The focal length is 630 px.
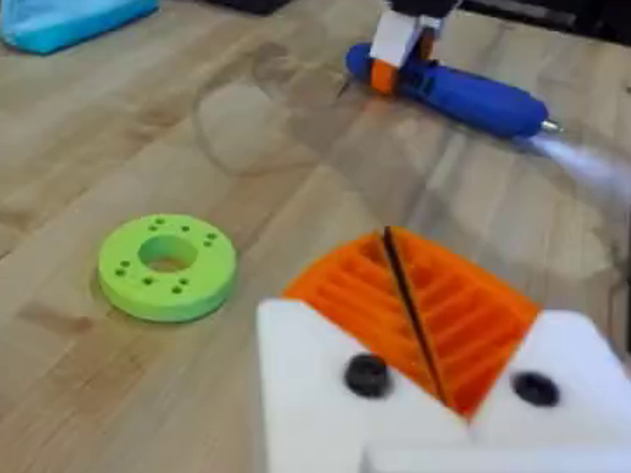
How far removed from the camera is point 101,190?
47.2 centimetres

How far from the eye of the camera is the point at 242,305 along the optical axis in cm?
40.0

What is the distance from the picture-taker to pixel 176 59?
675 mm

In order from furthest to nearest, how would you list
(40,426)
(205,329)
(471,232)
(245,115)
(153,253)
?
(245,115)
(471,232)
(153,253)
(205,329)
(40,426)

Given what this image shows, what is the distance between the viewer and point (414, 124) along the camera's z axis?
2.065 ft

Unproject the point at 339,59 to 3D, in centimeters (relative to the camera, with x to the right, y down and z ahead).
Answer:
(2.6, -20.2, 73.1)

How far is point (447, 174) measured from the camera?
56.3cm

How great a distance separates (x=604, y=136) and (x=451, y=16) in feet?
1.08

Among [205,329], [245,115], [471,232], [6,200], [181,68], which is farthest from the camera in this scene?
[181,68]

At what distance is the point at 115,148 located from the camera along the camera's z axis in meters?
0.52

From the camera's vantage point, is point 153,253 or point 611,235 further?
point 611,235

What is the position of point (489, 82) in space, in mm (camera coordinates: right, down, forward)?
(164, -148, 634)

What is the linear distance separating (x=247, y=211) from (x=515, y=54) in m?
0.49

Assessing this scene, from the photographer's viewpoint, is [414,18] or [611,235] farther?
[414,18]

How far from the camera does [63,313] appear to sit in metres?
0.37

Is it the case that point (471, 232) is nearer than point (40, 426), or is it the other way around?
point (40, 426)

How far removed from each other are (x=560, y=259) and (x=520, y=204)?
2.71 inches

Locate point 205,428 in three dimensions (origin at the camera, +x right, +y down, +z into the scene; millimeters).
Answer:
(-57, 100, 325)

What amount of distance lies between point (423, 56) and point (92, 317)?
1.448ft

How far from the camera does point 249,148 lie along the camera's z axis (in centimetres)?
55.2

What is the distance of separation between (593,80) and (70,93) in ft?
1.91

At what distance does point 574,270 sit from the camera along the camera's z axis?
48.1 centimetres

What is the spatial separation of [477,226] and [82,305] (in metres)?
0.30
